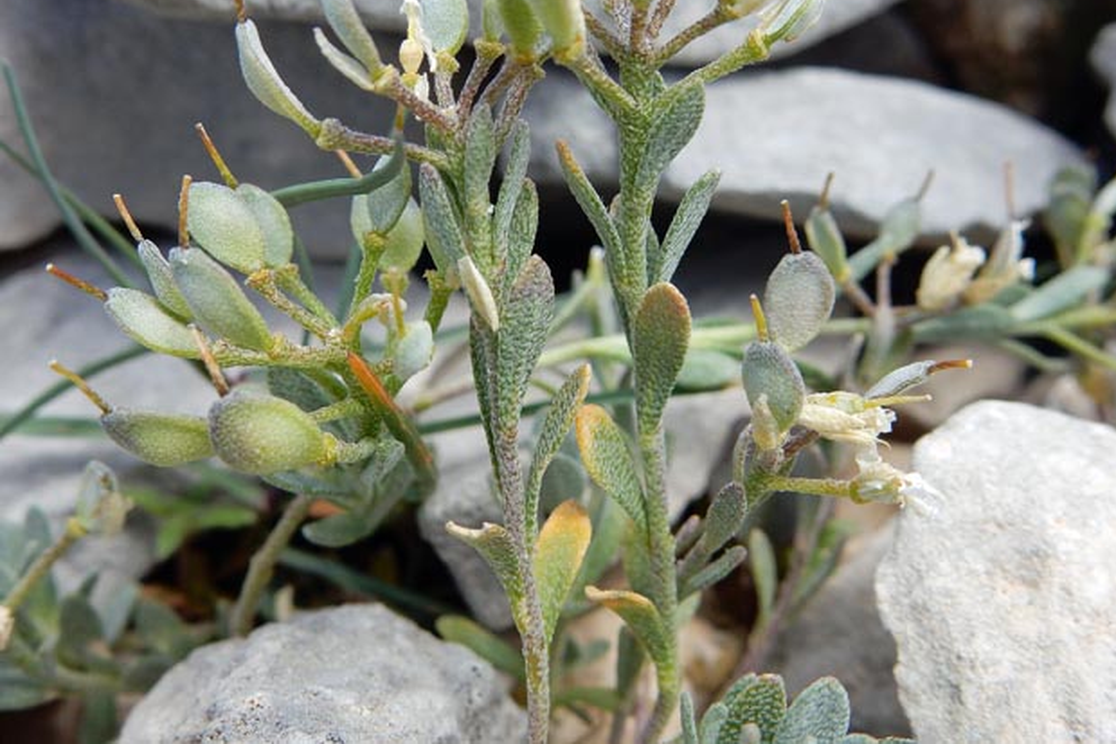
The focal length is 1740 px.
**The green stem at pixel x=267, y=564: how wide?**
0.2 cm

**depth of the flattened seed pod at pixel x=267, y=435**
9.2 cm

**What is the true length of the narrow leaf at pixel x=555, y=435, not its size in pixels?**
1.0 cm

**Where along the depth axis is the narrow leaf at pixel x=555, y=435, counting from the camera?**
9.7 cm

